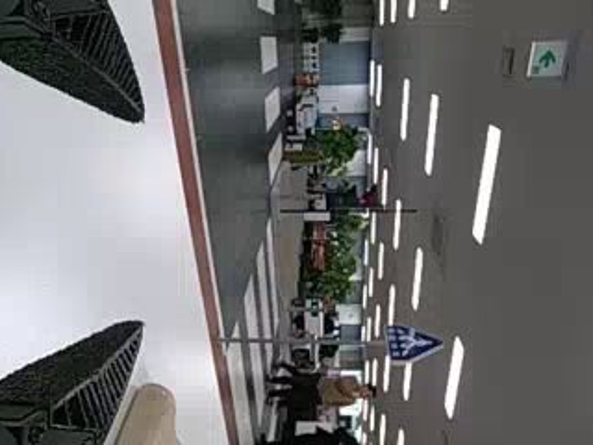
Question: Which one is closer to the lens, the surface at <588, 258> or the surface at <210, 225>, in this image?
Answer: In this photo, of the surface at <588, 258> and the surface at <210, 225>, the one closer to the camera is the surface at <588, 258>.

Question: Which one is closer to the lens, the surface at <178, 65> or the surface at <262, 351>, in this image?
Answer: In this photo, of the surface at <178, 65> and the surface at <262, 351>, the one closer to the camera is the surface at <178, 65>.

Question: Which one is closer to the lens, the surface at <473, 49> or the surface at <58, 332>, in this image?
Answer: In this photo, of the surface at <473, 49> and the surface at <58, 332>, the one closer to the camera is the surface at <58, 332>.

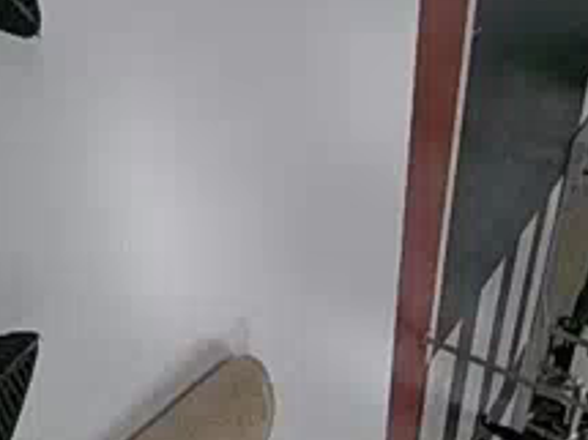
Question: Which one is closer to the lens, the surface at <337, 378> or the surface at <280, 353>, in this image?
Answer: In this photo, of the surface at <337, 378> and the surface at <280, 353>, the one closer to the camera is the surface at <280, 353>.

Question: Which one is closer to the lens, the surface at <291, 6> or the surface at <449, 233>, in this image?
Answer: In this photo, of the surface at <291, 6> and the surface at <449, 233>, the one closer to the camera is the surface at <291, 6>.

Question: Which one is closer to the lens, the surface at <510, 192> or the surface at <460, 173>, in this image?
Answer: In this photo, of the surface at <510, 192> and the surface at <460, 173>, the one closer to the camera is the surface at <460, 173>.

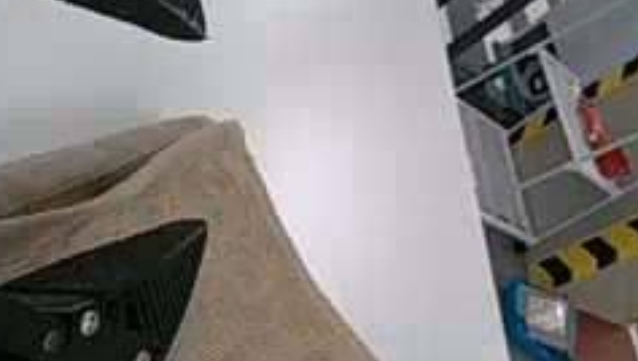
Question: Which one is closer to the lens, the surface at <63, 79> or the surface at <523, 146>, in this image?
Answer: In this photo, of the surface at <63, 79> and the surface at <523, 146>, the one closer to the camera is the surface at <63, 79>.

Question: Which one is closer to the lens, the surface at <47, 55> or the surface at <367, 286>, in this image?
Answer: In this photo, of the surface at <47, 55> and the surface at <367, 286>, the one closer to the camera is the surface at <47, 55>.

Question: Which one is closer to the lens, the surface at <502, 276> or the surface at <259, 55>, in this image?
Answer: In this photo, of the surface at <502, 276> and the surface at <259, 55>, the one closer to the camera is the surface at <259, 55>.

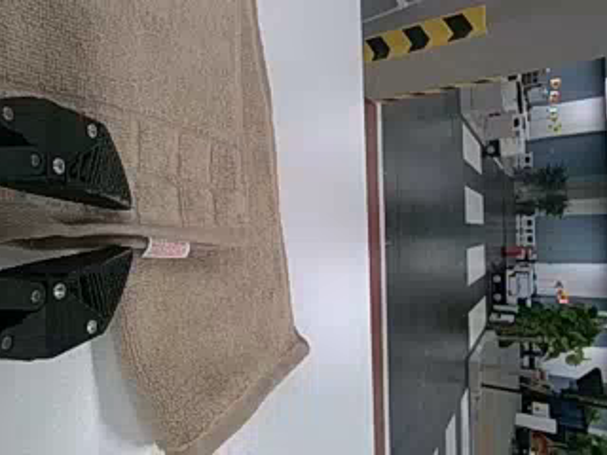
Question: Which one is closer to the lens, the surface at <209, 205> or the surface at <310, 126>, in this image?
Answer: In this photo, of the surface at <209, 205> and the surface at <310, 126>, the one closer to the camera is the surface at <209, 205>.

Question: Which one is closer to the lens, the surface at <382, 243> or the surface at <298, 239>, in this image?
Answer: In this photo, of the surface at <382, 243> and the surface at <298, 239>, the one closer to the camera is the surface at <298, 239>.

Question: Which one is closer to the lens, the surface at <215, 29> or the surface at <285, 383>, in this image?
Answer: In this photo, of the surface at <215, 29> and the surface at <285, 383>, the one closer to the camera is the surface at <215, 29>.

